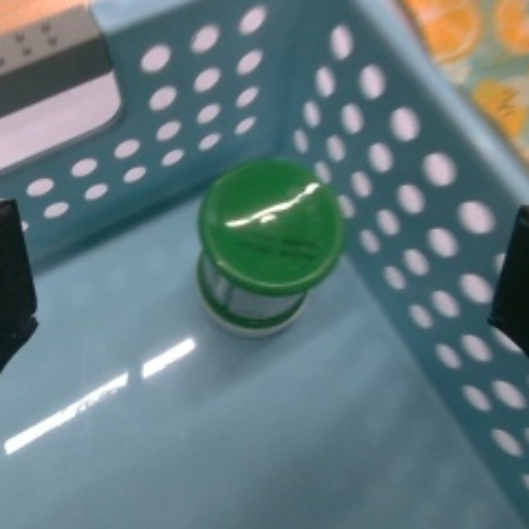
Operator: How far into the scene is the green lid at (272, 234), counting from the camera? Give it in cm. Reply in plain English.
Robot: In camera coordinates, the green lid at (272, 234) has a depth of 12.7 cm.
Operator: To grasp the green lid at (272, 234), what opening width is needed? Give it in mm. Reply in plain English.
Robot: The true width of the green lid at (272, 234) is 38 mm.
